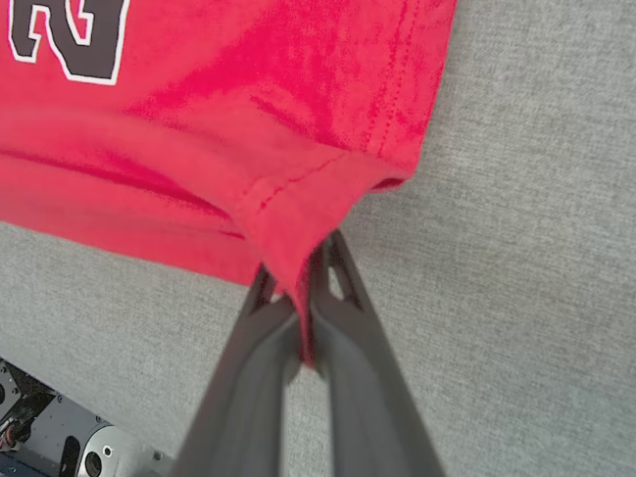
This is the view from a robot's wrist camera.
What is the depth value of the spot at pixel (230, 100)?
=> About 18.8 cm.
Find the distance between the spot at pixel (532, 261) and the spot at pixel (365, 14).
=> About 10.1 cm.
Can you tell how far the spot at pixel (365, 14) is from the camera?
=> About 16.7 cm.
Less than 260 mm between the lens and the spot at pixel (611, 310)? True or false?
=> True.
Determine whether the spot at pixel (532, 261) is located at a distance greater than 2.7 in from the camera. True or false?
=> True.
